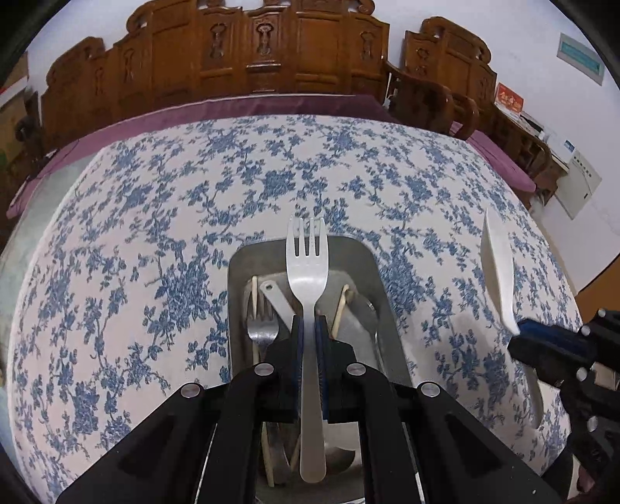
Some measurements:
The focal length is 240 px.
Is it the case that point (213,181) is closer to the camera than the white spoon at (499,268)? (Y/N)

N

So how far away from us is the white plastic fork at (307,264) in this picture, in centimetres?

From the lens, the white plastic fork at (307,264) is about 14.9 centimetres away.

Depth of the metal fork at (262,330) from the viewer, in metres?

Relative to the camera, the metal fork at (262,330) sits at a depth of 0.194 metres.

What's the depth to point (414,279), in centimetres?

From where the picture was taken, point (414,279) is about 25.6 centimetres away.

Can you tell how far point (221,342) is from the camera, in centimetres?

Seen from the camera, point (221,342) lies at a depth of 19.9 centimetres.

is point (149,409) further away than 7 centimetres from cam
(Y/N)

Y

